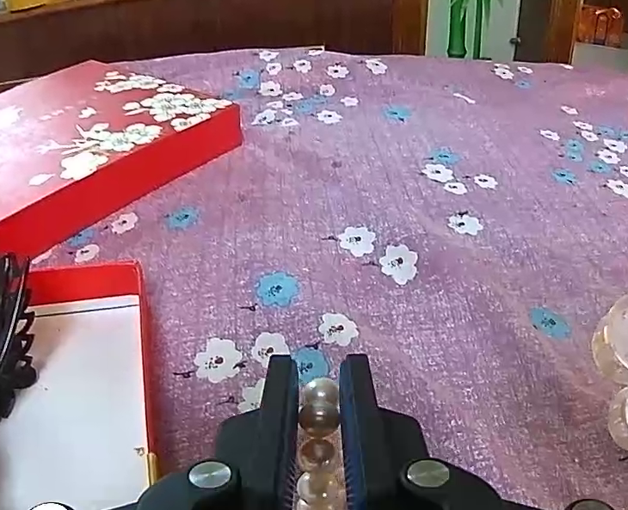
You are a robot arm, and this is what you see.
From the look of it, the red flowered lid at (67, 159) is 33.5 cm from the camera.
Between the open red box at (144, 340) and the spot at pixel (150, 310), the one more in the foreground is the open red box at (144, 340).
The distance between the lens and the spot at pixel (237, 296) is 28.2 cm.
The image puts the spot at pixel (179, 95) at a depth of 42.2 cm.
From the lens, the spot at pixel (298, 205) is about 35.1 cm away.
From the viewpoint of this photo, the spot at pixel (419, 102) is 49.3 cm away.
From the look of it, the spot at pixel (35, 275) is 25.1 cm from the camera.
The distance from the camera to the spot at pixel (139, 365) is 23.6 cm.
